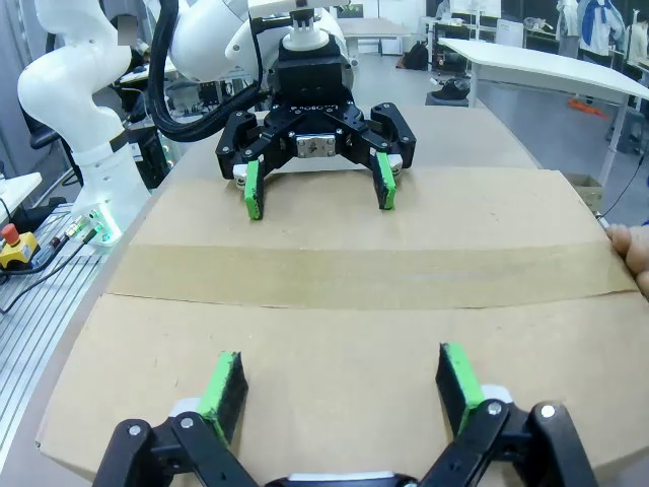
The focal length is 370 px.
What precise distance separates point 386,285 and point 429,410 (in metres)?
0.08

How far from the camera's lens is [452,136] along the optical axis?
59.2 centimetres

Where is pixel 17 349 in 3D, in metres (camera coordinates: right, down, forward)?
(-0.532, 0.166, 0.457)

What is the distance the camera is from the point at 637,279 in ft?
0.60

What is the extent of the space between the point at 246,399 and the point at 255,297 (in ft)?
0.19

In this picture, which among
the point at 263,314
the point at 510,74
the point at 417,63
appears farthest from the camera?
the point at 417,63

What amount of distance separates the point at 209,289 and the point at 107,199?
1.807ft

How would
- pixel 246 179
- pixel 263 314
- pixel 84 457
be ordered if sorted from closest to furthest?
pixel 84 457, pixel 263 314, pixel 246 179

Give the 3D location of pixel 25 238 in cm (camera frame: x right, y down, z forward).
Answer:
(-65.7, -3.2, 61.3)

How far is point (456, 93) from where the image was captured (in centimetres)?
196.9

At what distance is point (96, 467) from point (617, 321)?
0.871ft

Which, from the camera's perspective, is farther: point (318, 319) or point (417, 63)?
point (417, 63)

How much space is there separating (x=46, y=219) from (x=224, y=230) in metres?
0.86

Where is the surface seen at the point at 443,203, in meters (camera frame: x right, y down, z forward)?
(0.087, -0.037, 0.260)

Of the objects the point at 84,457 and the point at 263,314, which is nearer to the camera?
the point at 84,457

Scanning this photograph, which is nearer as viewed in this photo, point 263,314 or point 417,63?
point 263,314

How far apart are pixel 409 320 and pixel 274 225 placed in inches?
4.95

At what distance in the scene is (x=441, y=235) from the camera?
23.3 cm

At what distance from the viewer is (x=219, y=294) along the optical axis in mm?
182

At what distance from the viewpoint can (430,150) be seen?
54.7 centimetres

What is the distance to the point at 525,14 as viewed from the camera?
4.54m

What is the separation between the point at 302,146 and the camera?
0.28 meters

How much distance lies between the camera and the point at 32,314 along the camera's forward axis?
520mm
